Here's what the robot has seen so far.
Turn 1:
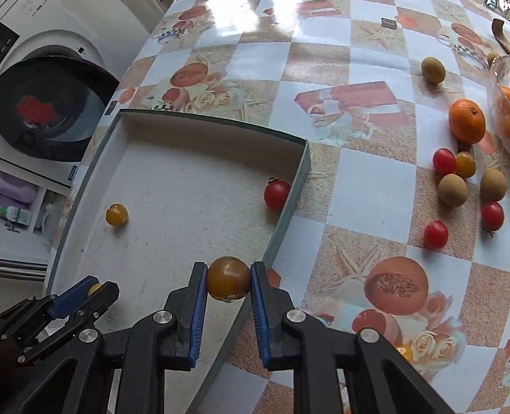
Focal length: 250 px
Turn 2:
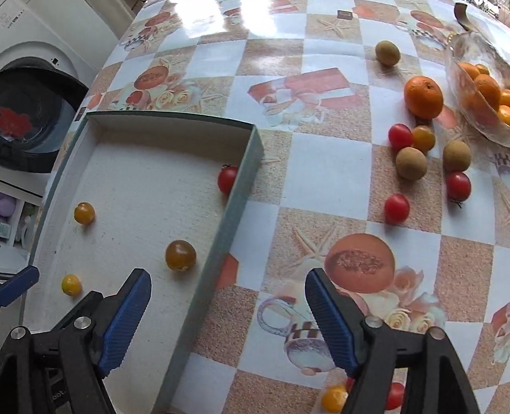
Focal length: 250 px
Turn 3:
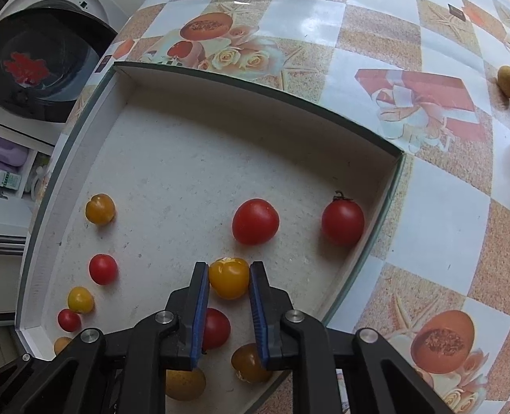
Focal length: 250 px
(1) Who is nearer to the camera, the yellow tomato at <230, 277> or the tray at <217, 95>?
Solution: yellow tomato
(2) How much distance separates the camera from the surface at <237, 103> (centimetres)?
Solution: 13.4
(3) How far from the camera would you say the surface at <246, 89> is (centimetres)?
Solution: 11.8
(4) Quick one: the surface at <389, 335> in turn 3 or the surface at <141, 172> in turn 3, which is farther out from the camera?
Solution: surface at <141, 172> in turn 3
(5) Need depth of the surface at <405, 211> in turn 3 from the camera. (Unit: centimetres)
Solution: 11.9
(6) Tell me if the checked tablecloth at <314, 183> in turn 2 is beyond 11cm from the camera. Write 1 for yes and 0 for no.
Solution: 1
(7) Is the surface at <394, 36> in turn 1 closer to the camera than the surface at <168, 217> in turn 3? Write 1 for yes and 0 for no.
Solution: 0
